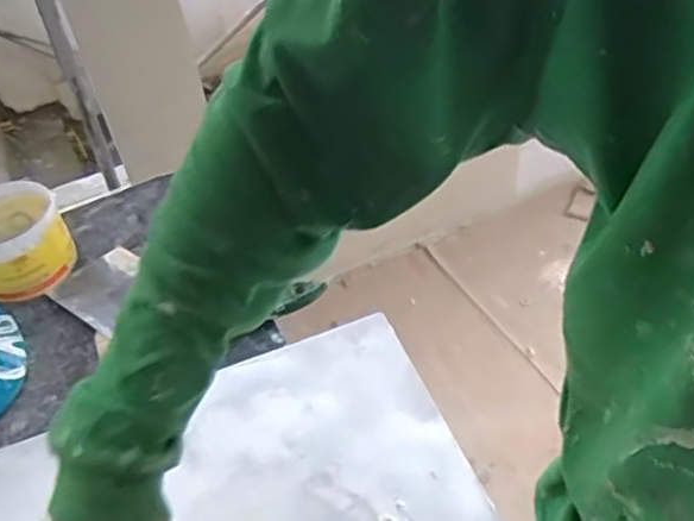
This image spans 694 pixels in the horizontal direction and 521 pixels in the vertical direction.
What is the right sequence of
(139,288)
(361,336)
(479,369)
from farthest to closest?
(479,369) → (361,336) → (139,288)

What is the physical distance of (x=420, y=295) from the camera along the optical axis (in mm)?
1842

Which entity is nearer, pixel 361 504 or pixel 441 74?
pixel 441 74

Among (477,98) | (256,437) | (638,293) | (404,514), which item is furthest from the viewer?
(256,437)

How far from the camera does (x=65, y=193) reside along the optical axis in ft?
7.604

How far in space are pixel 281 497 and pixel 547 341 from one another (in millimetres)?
1161

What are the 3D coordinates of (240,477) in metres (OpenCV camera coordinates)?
(-0.091, 0.185, 0.620)

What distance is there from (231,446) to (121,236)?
36.0cm

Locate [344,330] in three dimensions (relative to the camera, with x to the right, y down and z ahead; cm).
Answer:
(-0.3, 6.9, 72.5)

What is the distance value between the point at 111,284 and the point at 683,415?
2.149 feet

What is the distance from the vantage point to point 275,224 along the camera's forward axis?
16.30 inches

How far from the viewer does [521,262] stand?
1.831 m

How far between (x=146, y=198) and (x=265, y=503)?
1.552 feet

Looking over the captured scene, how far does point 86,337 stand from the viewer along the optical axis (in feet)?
2.533

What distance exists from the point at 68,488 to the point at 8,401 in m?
0.406

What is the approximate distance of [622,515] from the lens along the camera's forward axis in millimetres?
362

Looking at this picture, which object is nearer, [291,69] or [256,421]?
[291,69]

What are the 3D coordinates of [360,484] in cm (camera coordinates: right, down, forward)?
(1.1, 18.8, 60.8)

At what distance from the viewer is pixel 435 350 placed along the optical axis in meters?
1.811

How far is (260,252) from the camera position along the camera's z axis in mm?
415

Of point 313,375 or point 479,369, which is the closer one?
point 313,375

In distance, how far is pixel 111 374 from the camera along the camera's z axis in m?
0.390

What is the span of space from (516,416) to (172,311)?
124.7 centimetres
